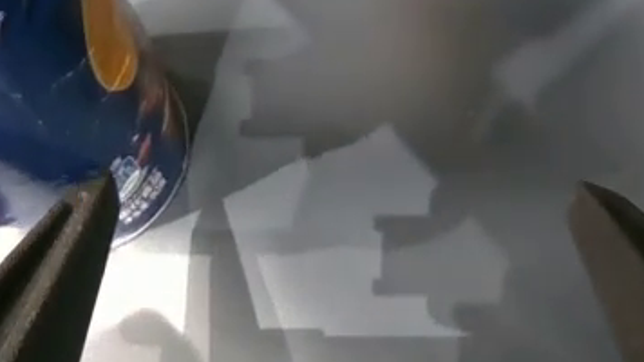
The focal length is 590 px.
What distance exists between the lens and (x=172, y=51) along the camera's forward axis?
202 mm

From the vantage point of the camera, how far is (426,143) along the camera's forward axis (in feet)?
0.644

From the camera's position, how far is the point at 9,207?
12.1cm

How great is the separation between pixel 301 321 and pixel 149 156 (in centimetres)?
6.8

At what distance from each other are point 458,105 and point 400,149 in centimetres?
2.6

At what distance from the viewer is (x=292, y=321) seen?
176mm

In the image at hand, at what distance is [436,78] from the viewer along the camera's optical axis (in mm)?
204

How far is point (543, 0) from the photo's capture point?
21.5 centimetres

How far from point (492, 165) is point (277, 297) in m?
0.082

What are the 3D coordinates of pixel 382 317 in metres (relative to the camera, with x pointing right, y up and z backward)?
(0.018, -0.042, -0.179)

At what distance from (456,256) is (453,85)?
2.29 inches

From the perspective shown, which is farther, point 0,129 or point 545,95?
point 545,95

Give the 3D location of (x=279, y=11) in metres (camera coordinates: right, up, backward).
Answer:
(-0.015, 0.059, -0.209)

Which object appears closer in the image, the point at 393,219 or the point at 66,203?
the point at 66,203

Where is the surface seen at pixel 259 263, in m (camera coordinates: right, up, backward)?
(-0.020, -0.026, -0.181)

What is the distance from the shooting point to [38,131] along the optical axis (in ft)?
0.323

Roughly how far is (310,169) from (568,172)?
85 millimetres

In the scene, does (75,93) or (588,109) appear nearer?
(75,93)

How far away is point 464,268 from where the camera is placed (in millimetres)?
185

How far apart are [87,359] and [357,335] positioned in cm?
8.1

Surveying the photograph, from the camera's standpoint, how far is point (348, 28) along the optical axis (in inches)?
8.18
